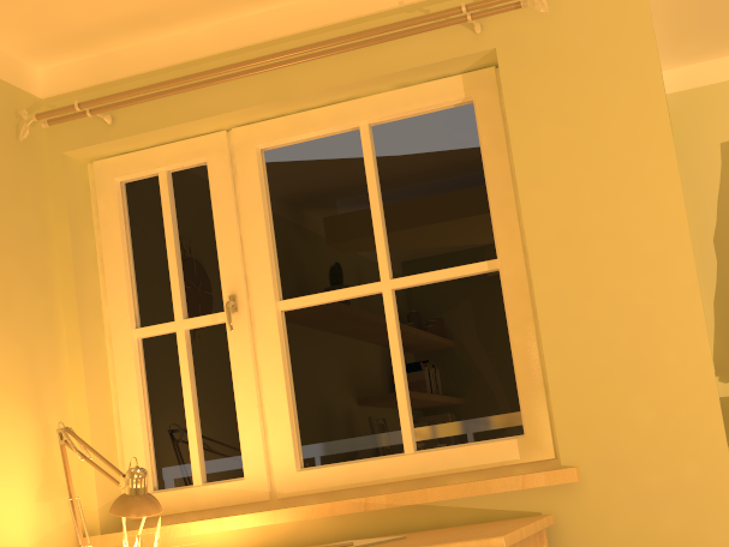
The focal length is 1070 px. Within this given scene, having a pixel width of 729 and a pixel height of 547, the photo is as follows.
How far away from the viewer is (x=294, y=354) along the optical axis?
344cm

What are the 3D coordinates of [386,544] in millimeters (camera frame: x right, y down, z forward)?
(54, 681, 2647)

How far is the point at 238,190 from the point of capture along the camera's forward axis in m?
3.58

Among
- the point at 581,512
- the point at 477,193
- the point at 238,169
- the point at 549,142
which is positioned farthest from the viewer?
the point at 238,169

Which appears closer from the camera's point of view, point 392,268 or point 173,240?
point 392,268

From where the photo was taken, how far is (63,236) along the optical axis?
3.60 m

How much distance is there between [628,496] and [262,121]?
5.53 ft

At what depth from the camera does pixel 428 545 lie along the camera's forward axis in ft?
7.71

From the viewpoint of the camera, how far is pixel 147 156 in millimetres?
3688

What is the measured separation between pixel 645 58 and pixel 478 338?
0.96 metres

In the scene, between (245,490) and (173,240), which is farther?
(173,240)

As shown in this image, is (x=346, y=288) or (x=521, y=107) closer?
(x=521, y=107)

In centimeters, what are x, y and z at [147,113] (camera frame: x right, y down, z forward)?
(-70, -52, 356)

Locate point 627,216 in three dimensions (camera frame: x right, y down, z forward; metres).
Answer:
(0.75, -0.16, 3.00)

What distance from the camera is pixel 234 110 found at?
11.3 ft

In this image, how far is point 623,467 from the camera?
2900 millimetres

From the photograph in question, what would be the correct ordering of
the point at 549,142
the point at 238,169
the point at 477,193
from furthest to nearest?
the point at 238,169 > the point at 477,193 > the point at 549,142

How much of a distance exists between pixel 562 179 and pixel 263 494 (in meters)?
1.36

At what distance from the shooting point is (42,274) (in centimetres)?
350

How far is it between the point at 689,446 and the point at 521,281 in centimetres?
71

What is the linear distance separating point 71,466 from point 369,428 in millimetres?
955

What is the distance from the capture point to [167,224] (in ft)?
11.9

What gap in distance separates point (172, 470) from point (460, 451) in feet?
3.23
